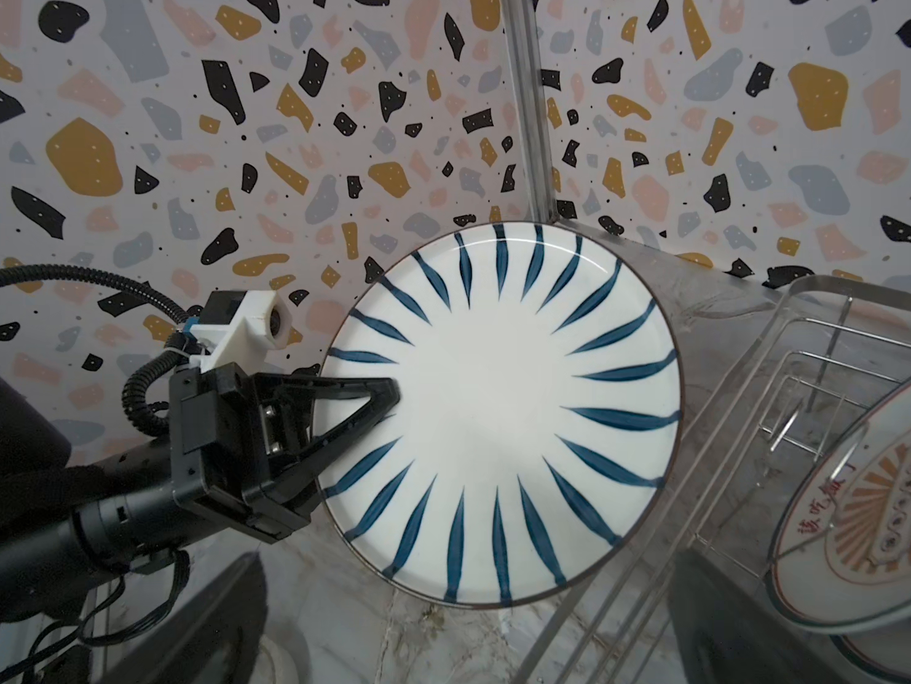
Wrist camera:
what's the side-to-side gap from the fingers to the blue-stroke plate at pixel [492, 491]
(Unit: inches) Return JSON. Positive means right.
Answer:
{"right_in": 0.5}
fingertips to the blue-stroke plate, forward component along the tool axis only? (Unit: inches) Return JSON.
Answer:
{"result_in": 3.5}
